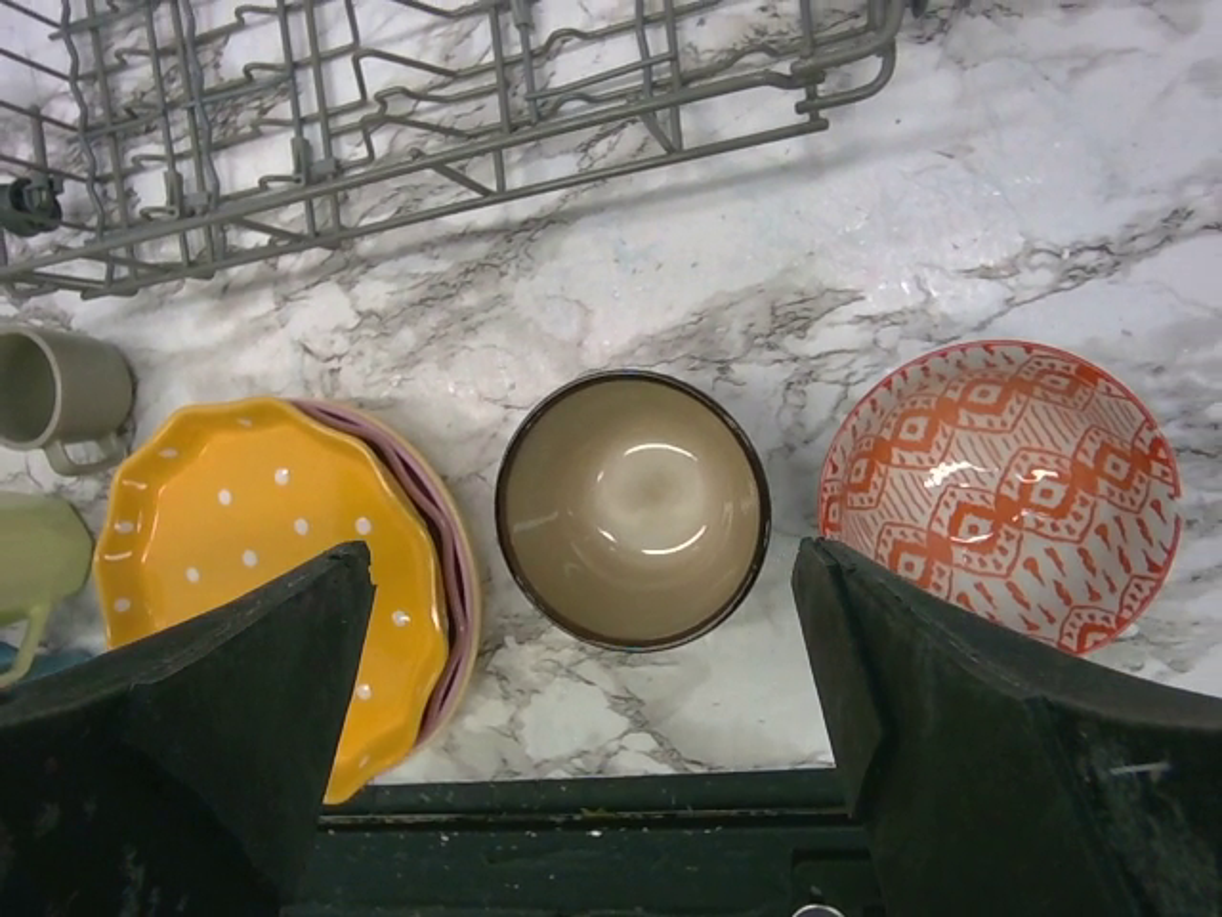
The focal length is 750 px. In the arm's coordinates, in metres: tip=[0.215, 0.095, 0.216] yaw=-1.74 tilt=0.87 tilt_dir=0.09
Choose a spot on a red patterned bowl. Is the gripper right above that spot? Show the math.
Red patterned bowl: pixel (1003, 493)
Spot straight below the gripper: (733, 493)
Offset right in the image ≈ 0.108 m
Offset up in the image ≈ -0.001 m
Image right, in the arm's axes = (cos(yaw), sin(yaw)) = (cos(-1.74), sin(-1.74)) = (-0.168, -0.986)
Image up, in the arm's axes = (-sin(yaw), cos(yaw)) = (0.986, -0.168)
Move = offset right × image right + offset up × image up = 0.108 × (-0.168, -0.986) + (-0.001) × (0.986, -0.168) = (-0.019, -0.106) m
Target = tip + move = (0.215, 0.095) + (-0.019, -0.106) = (0.196, -0.011) m
Length of the move = √((-0.019)² + (-0.106)²) = 0.108 m
Lined up (within 0.02 m)? 0.108 ≥ 0.02, so no
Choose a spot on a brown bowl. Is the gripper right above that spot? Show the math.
Brown bowl: pixel (634, 507)
Spot straight below the gripper: (733, 493)
Offset right in the image ≈ -0.050 m
Offset up in the image ≈ -0.008 m
Image right, in the arm's axes = (cos(yaw), sin(yaw)) = (cos(-1.74), sin(-1.74)) = (-0.168, -0.986)
Image up, in the arm's axes = (-sin(yaw), cos(yaw)) = (0.986, -0.168)
Move = offset right × image right + offset up × image up = -0.050 × (-0.168, -0.986) + (-0.008) × (0.986, -0.168) = (0.001, 0.051) m
Target = tip + move = (0.215, 0.095) + (0.001, 0.051) = (0.216, 0.146) m
Length of the move = √(0.001² + 0.051²) = 0.051 m
Lined up (within 0.02 m)? 0.051 ≥ 0.02, so no
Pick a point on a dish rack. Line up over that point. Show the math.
Dish rack: pixel (440, 115)
Spot straight below the gripper: (733, 493)
Offset right in the image ≈ -0.144 m
Offset up in the image ≈ 0.186 m
Image right, in the arm's axes = (cos(yaw), sin(yaw)) = (cos(-1.74), sin(-1.74)) = (-0.168, -0.986)
Image up, in the arm's axes = (-sin(yaw), cos(yaw)) = (0.986, -0.168)
Move = offset right × image right + offset up × image up = -0.144 × (-0.168, -0.986) + 0.186 × (0.986, -0.168) = (0.208, 0.111) m
Target = tip + move = (0.215, 0.095) + (0.208, 0.111) = (0.423, 0.206) m
Length of the move = √(0.208² + 0.111²) = 0.236 m
Lined up before moving (within 0.02 m)? 0.236 ≥ 0.02, so no
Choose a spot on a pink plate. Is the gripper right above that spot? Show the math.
Pink plate: pixel (457, 597)
Spot straight below the gripper: (733, 493)
Offset right in the image ≈ -0.125 m
Offset up in the image ≈ -0.047 m
Image right, in the arm's axes = (cos(yaw), sin(yaw)) = (cos(-1.74), sin(-1.74)) = (-0.168, -0.986)
Image up, in the arm's axes = (-sin(yaw), cos(yaw)) = (0.986, -0.168)
Move = offset right × image right + offset up × image up = -0.125 × (-0.168, -0.986) + (-0.047) × (0.986, -0.168) = (-0.025, 0.131) m
Target = tip + move = (0.215, 0.095) + (-0.025, 0.131) = (0.190, 0.226) m
Length of the move = √((-0.025)² + 0.131²) = 0.133 m
Lined up (within 0.02 m)? 0.133 ≥ 0.02, so no
